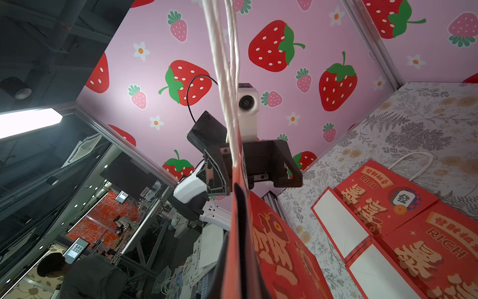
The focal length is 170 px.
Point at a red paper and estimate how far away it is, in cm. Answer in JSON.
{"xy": [386, 199], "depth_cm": 47.7}
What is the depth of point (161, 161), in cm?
81.0
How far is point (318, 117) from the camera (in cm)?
77.3
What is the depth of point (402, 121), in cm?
59.1
